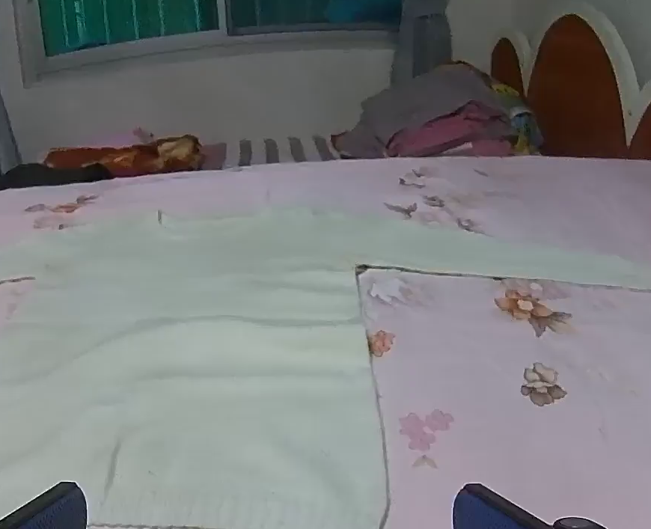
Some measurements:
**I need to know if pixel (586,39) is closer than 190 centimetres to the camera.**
yes

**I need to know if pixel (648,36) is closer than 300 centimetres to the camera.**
yes

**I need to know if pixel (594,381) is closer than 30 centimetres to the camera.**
no

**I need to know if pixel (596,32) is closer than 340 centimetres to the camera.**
yes

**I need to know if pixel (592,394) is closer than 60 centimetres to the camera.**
yes

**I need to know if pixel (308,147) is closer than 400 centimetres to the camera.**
yes

